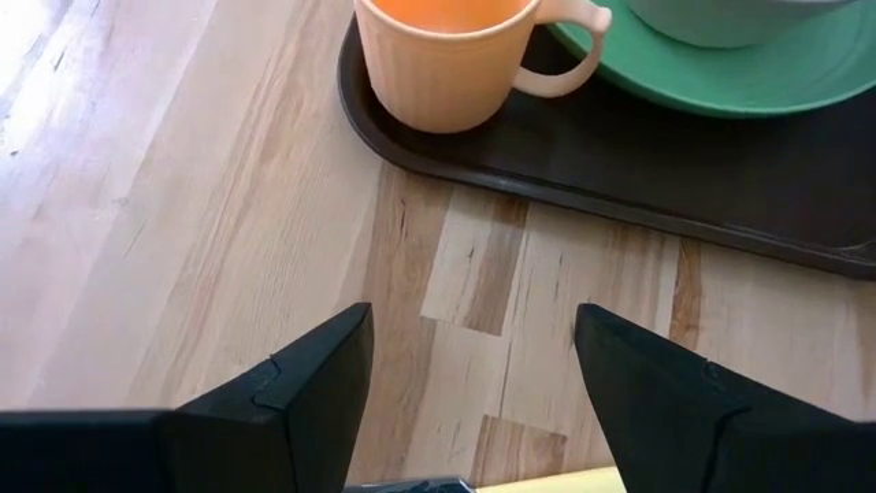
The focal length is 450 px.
A hand reaching in from which edge of the photo is more likely to knock the mug seen at (706, 22), right or left? Right
If the image is turned a quarter turn clockwise, does the mug seen at (706, 22) end up higher or lower than the cup seen at (442, 45)? Lower
